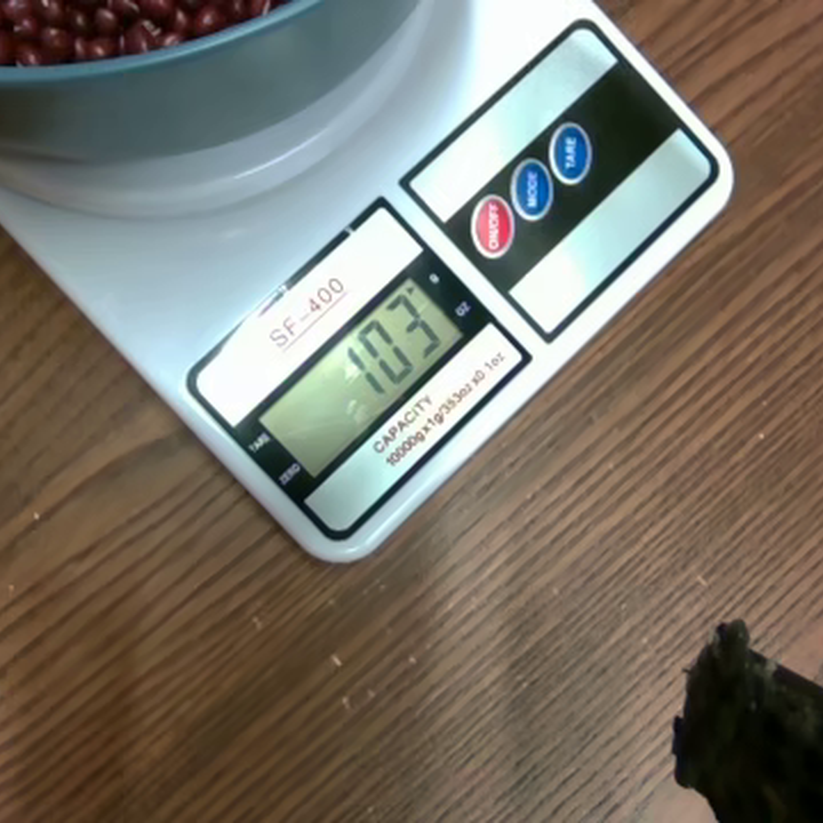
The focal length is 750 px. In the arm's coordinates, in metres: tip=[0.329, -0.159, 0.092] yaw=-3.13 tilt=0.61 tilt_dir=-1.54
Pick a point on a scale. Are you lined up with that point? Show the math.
Scale: pixel (350, 273)
Where the gripper would land if lowered straight down: (345, 604)
Offset right in the image: about 0.000 m
Offset up in the image: about 0.081 m
Image right, in the arm's axes = (cos(yaw), sin(yaw)) = (cos(-3.13), sin(-3.13)) = (-1.000, -0.012)
Image up, in the arm's axes = (-sin(yaw), cos(yaw)) = (0.012, -1.000)
Move = offset right * image right + offset up * image up = 0.000 * (-1.000, -0.012) + 0.081 * (0.012, -1.000) = (0.001, -0.081) m
New position = tip + move = (0.329, -0.159) + (0.001, -0.081) = (0.330, -0.240) m
Distance to move = sqrt(0.001^2 + (-0.081)^2) = 0.081 m
Lined up (within 0.02 m)? 0.081 >= 0.02, so no
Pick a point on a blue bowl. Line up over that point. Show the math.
Blue bowl: pixel (172, 101)
Where the gripper would land if lowered straight down: (345, 604)
Offset right in the image: about -0.029 m
Offset up in the image: about 0.087 m
Image right, in the arm's axes = (cos(yaw), sin(yaw)) = (cos(-3.13), sin(-3.13)) = (-1.000, -0.012)
Image up, in the arm's axes = (-sin(yaw), cos(yaw)) = (0.012, -1.000)
Move = offset right * image right + offset up * image up = -0.029 * (-1.000, -0.012) + 0.087 * (0.012, -1.000) = (0.030, -0.087) m
New position = tip + move = (0.329, -0.159) + (0.030, -0.087) = (0.359, -0.246) m
Distance to move = sqrt(0.030^2 + (-0.087)^2) = 0.092 m
Lined up before the move (within 0.02 m)? 0.092 >= 0.02, so no
